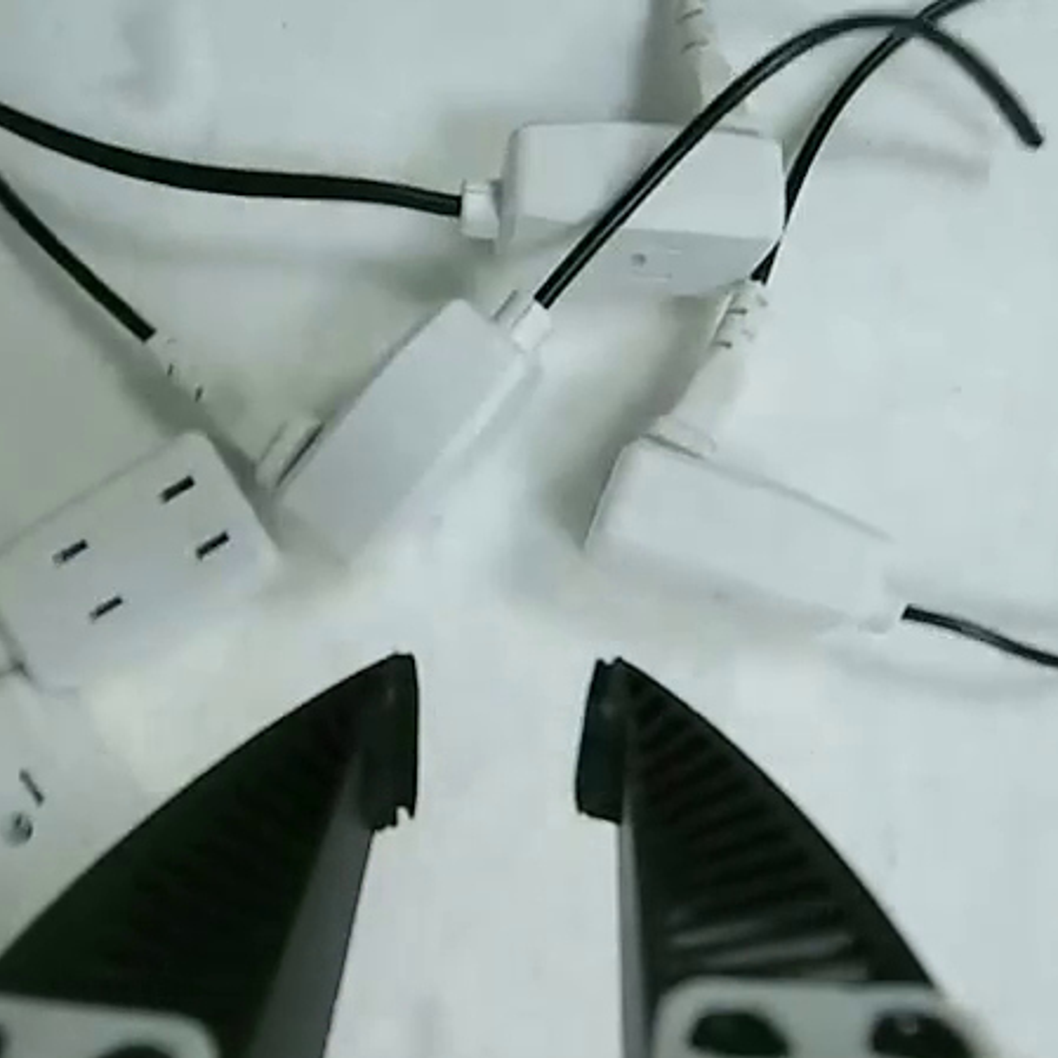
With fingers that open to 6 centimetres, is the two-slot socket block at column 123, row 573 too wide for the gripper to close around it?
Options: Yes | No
No
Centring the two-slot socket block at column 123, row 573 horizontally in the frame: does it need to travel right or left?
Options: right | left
right
